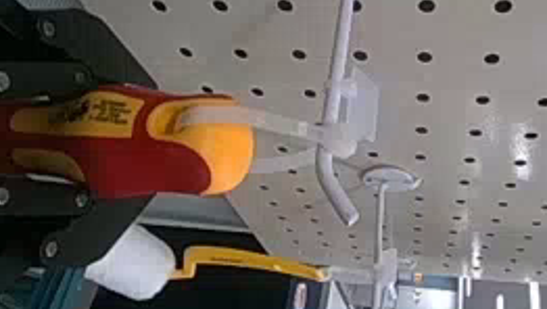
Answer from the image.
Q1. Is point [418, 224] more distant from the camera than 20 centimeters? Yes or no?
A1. yes

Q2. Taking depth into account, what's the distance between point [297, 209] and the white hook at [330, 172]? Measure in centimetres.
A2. 26.6 centimeters

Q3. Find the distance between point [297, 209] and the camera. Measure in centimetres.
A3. 37.4 centimeters

